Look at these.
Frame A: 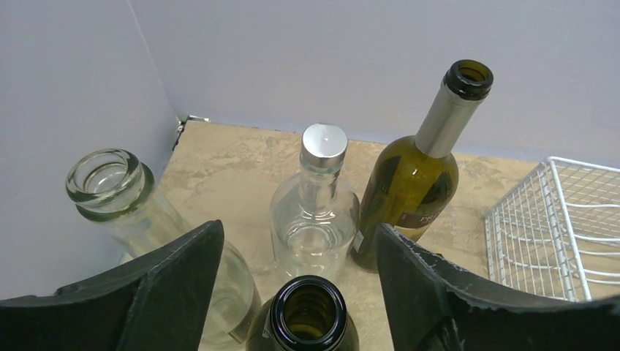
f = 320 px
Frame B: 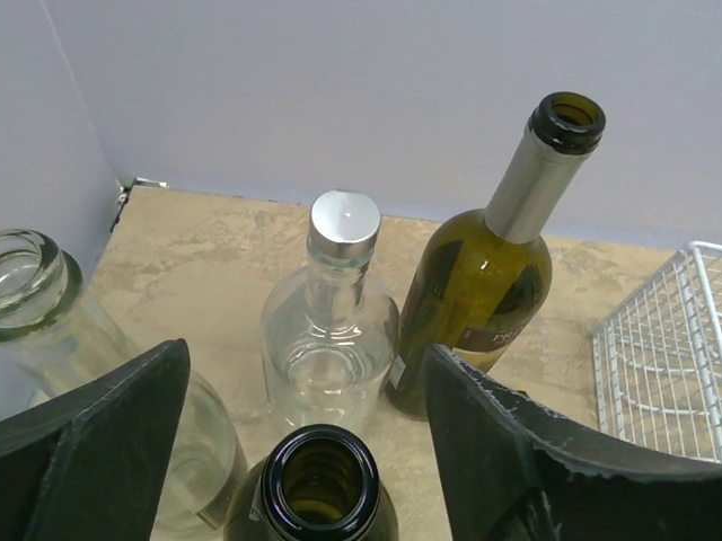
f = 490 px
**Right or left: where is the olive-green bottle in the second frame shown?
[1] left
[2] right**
2

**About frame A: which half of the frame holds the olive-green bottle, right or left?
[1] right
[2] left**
1

